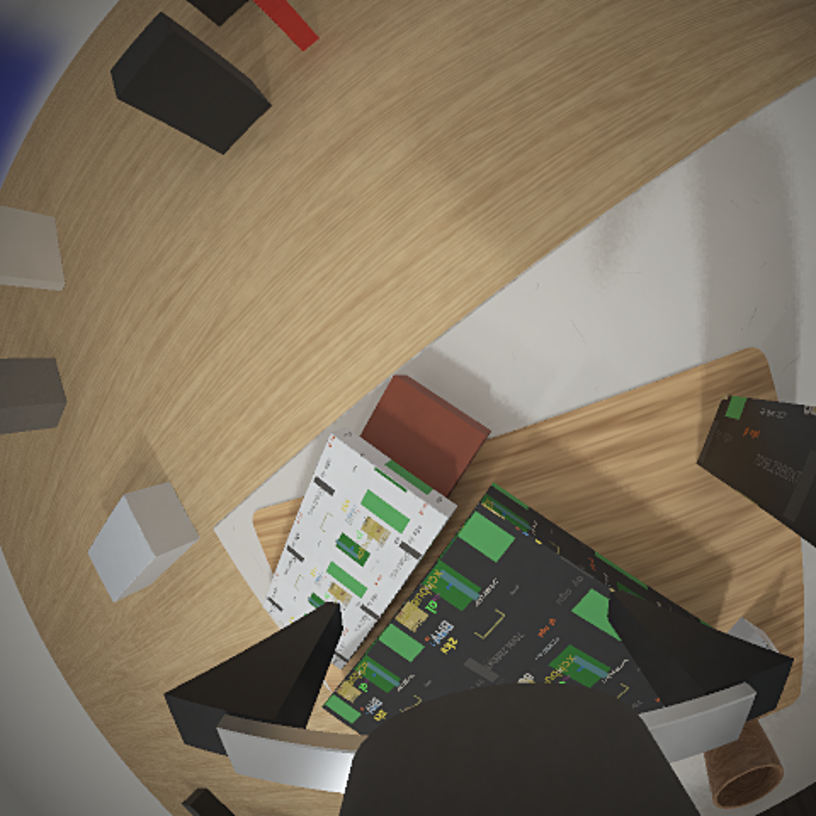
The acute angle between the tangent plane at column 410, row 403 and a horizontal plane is 0 degrees.
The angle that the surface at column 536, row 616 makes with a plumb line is 90 degrees.
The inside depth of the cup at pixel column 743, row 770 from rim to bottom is 2.6 inches.
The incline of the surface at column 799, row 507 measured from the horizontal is 90 degrees.
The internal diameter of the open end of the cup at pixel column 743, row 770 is 1.9 inches.
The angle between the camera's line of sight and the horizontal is 69 degrees.
